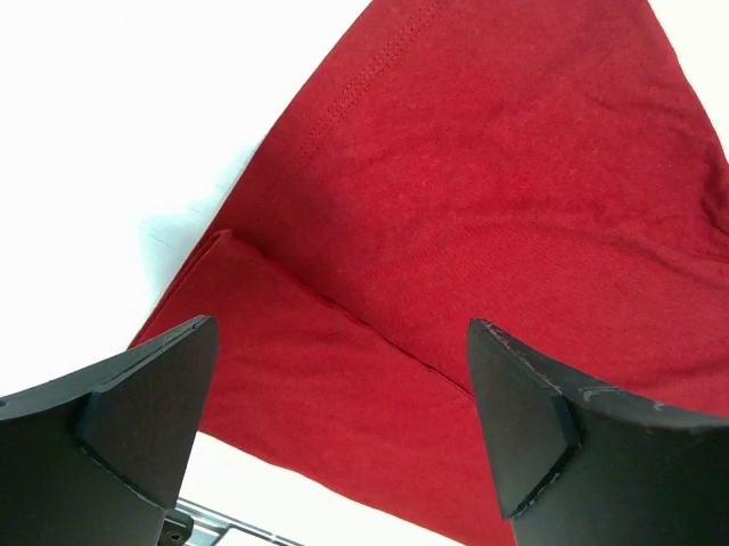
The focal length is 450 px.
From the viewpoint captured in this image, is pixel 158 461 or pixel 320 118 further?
pixel 320 118

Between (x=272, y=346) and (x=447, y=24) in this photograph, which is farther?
(x=272, y=346)

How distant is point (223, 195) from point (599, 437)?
216mm

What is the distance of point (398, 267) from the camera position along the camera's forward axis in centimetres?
27.0

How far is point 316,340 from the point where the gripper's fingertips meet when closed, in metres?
0.140

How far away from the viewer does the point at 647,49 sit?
231 millimetres

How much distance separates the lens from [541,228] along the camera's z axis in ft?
0.880

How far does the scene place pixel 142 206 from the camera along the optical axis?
9.42 inches

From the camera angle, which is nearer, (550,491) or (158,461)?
(550,491)

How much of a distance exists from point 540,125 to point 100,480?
249 mm

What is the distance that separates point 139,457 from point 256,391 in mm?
203

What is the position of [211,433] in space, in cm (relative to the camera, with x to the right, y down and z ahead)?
(-10.0, 10.8, 30.7)

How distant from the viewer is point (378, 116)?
0.761 ft

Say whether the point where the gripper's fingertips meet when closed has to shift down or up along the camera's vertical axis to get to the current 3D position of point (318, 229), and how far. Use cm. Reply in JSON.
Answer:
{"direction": "up", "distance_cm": 4.4}

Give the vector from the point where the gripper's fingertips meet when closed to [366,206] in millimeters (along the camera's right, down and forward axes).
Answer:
(11, -57, 103)

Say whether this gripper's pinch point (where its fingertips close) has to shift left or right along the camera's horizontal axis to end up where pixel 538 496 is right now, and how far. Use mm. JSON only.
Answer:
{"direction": "right", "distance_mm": 43}

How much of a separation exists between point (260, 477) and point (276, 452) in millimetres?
33

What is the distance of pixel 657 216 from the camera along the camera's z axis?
0.273 m

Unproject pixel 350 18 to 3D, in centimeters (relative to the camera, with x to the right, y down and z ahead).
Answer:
(-0.3, -12.3, 21.1)

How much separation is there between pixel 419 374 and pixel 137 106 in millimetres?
230

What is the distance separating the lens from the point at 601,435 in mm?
67

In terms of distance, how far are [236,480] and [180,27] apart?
297mm

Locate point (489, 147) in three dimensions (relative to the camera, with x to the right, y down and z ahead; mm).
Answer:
(73, -71, 245)

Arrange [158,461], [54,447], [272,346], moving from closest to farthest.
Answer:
[54,447], [158,461], [272,346]

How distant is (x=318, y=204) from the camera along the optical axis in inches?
9.78

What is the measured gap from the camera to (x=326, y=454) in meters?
0.323

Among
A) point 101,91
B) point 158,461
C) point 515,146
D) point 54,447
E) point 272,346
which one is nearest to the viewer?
point 54,447
